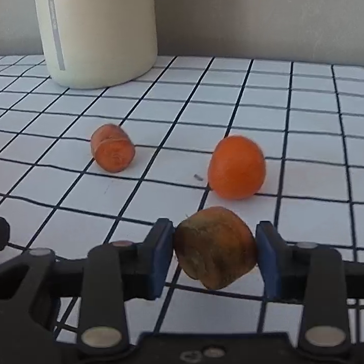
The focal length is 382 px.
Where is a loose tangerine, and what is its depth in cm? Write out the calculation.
Location: (236, 165)
Opposite edges: (210, 160), (265, 178)
Apparent size = √((265 - 210)² + (178 - 160)²) = 58 px
Real size ≈ 3.6 cm
Depth = focal length · real size / apparent size = 382 · 3.6 / 58 = 23.7 cm
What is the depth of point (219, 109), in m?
0.348
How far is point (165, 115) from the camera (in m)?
0.340
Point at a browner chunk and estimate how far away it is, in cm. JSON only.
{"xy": [214, 254], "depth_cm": 12.5}
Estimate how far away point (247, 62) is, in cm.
44.4
